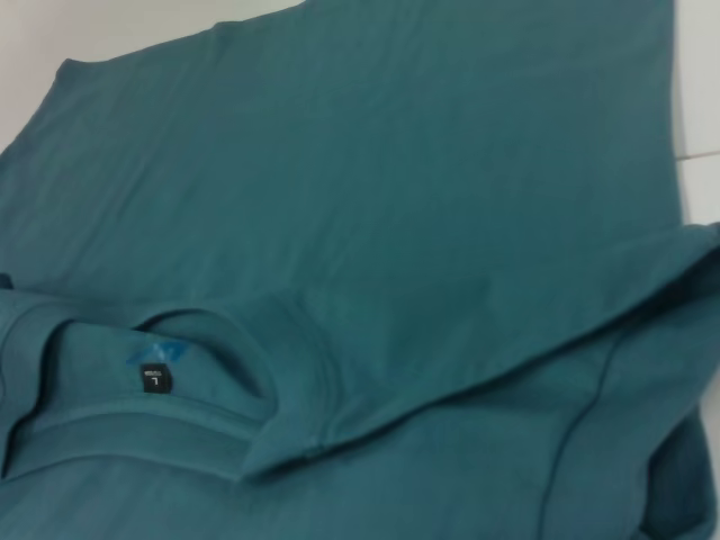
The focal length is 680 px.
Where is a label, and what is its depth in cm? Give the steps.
Position in the image: (152, 380)
Edge pixels: (156, 362), (156, 393)
Apparent size = 393 - 362 = 31 px
Physical size ≈ 1.6 cm
Distance from the camera = focal length × physical size / apparent size = 680 × 1.6 / 31 = 35.1 cm
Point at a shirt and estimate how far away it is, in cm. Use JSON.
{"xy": [370, 168], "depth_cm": 39.4}
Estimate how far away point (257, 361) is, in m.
0.324
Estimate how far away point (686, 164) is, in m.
0.309
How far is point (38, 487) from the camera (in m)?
0.328
